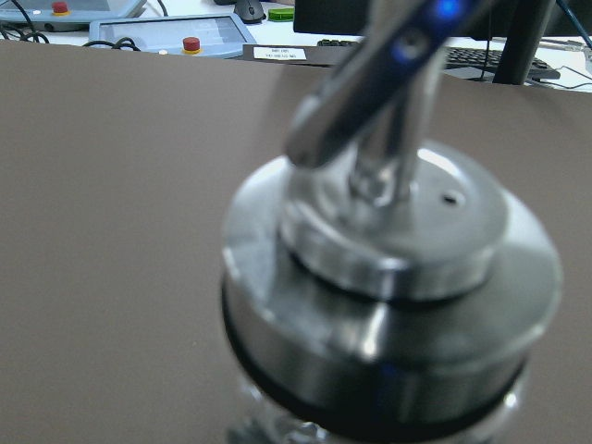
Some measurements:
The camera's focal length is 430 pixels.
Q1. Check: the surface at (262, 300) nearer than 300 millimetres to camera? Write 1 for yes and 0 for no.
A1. 1

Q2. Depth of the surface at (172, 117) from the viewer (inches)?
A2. 16.6 inches

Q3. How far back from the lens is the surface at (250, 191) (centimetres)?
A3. 18.0 centimetres

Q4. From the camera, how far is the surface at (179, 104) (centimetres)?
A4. 44.3 centimetres

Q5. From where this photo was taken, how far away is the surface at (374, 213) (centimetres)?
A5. 14.9 centimetres

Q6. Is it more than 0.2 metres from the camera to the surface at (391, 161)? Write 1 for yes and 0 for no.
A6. 0

